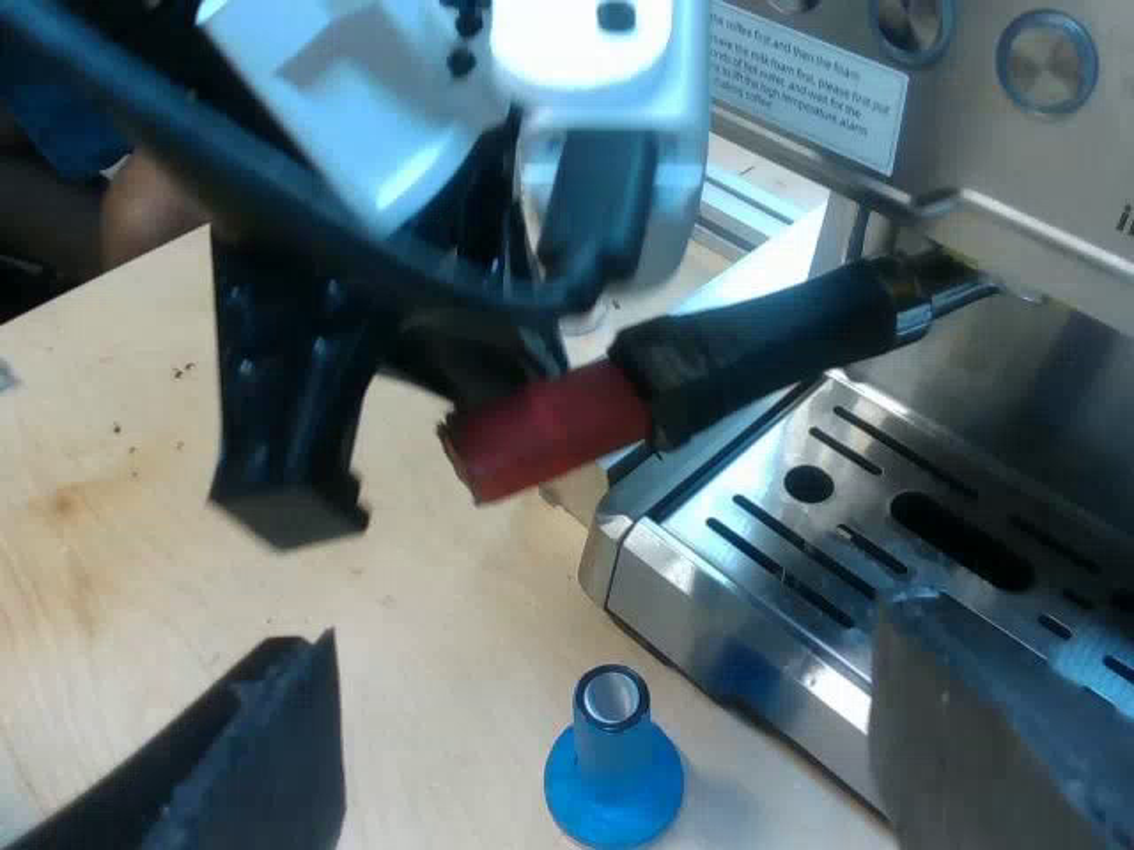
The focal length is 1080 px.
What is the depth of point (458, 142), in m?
0.200
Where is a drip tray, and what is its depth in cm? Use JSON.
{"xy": [833, 514], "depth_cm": 40.8}
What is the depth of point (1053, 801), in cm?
7.9
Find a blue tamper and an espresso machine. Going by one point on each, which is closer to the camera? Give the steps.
Blue tamper: at (612, 769), depth: about 35.9 cm
Espresso machine: at (993, 107), depth: about 21.8 cm
Compare the depths: 21.8 < 35.9
Closer to the camera: espresso machine
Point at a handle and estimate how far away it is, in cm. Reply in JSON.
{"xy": [743, 363], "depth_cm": 26.9}
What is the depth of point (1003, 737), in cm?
8.7
